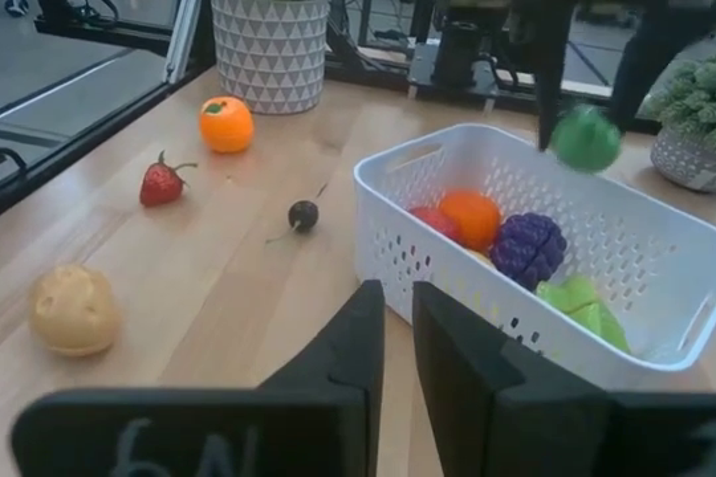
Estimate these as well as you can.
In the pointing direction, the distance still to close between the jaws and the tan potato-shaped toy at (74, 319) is 100 millimetres.
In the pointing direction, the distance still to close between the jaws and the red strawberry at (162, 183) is 244 millimetres.
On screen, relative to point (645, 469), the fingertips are higher.
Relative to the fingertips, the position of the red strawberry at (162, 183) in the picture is higher.
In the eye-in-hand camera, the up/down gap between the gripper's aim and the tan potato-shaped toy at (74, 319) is 66 millimetres down.
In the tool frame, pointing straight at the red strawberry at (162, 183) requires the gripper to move down.
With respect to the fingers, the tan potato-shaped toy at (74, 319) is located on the left.
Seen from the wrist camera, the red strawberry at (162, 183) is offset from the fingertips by 162 millimetres to the left.
